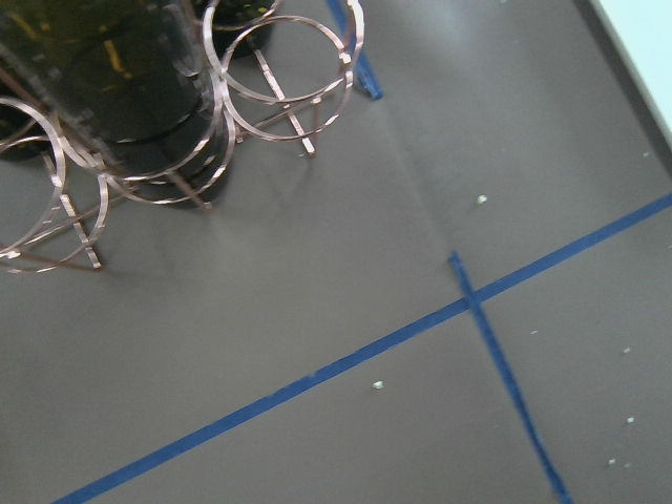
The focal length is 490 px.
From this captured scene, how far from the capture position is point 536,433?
0.366m

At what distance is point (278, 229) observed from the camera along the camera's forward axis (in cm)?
37.2

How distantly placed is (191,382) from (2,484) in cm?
14.4

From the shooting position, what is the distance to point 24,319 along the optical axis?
0.350 metres

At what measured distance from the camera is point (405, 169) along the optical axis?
0.385 meters

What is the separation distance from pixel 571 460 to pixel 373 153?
278mm

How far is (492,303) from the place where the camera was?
376 mm

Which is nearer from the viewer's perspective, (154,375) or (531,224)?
(154,375)

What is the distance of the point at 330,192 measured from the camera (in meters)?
0.378

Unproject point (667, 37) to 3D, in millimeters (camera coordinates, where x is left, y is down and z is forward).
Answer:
(-282, -186, 413)

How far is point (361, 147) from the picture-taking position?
0.385 metres

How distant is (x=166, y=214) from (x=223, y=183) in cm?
4.8

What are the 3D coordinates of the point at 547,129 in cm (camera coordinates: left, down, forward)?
(-17.1, -10.2, 39.6)

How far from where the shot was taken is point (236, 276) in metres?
0.365

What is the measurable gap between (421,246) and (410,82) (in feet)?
0.438

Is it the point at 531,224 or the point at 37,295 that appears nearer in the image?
the point at 37,295

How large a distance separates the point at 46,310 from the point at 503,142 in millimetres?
369

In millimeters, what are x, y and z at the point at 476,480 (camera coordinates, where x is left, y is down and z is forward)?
(-103, 166, 359)

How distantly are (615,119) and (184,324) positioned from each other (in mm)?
381

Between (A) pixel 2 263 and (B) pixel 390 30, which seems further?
(B) pixel 390 30

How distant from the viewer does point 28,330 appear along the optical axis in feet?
1.146
